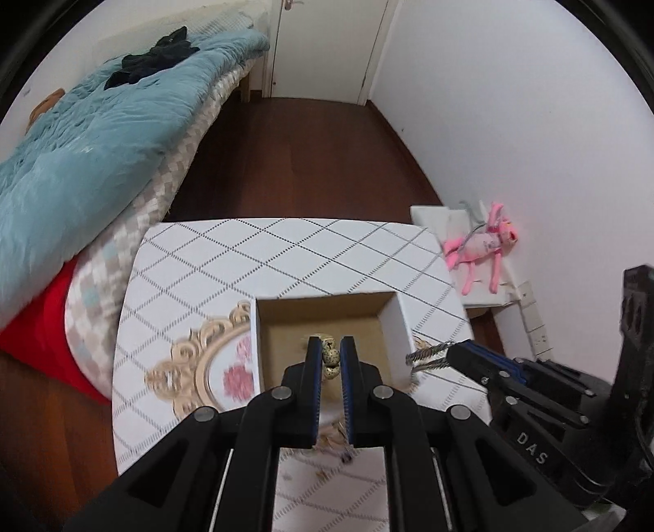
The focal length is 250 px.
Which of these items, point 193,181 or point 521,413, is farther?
point 193,181

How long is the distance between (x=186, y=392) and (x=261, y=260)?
8.73 inches

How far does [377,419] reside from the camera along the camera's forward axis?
0.066 meters

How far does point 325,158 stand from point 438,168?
2.043 ft

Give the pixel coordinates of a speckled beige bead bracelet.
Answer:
(330, 357)

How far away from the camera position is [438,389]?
315 millimetres

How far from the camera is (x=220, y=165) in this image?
113.0 cm

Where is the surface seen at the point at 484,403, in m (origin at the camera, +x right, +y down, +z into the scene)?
(0.250, 0.202, 0.311)

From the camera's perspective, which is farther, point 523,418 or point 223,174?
point 223,174

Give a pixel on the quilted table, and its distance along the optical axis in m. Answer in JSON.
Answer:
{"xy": [286, 254], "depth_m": 0.386}

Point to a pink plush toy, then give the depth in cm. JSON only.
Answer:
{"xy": [487, 242], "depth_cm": 74.9}

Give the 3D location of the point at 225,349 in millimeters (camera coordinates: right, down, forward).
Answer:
(-134, 91, 295)

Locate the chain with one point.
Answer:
(427, 354)

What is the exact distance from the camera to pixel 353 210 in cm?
112.2

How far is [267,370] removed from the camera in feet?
0.954

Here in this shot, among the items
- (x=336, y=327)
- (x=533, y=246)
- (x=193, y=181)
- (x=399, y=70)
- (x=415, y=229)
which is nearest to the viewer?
(x=336, y=327)

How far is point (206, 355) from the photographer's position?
28.4 cm

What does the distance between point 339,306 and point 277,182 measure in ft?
3.249

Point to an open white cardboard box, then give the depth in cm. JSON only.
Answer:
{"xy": [393, 315], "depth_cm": 31.3}

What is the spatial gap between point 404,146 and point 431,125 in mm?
322

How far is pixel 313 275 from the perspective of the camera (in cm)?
37.5

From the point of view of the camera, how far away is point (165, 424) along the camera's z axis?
224mm

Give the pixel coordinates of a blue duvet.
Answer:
(102, 135)
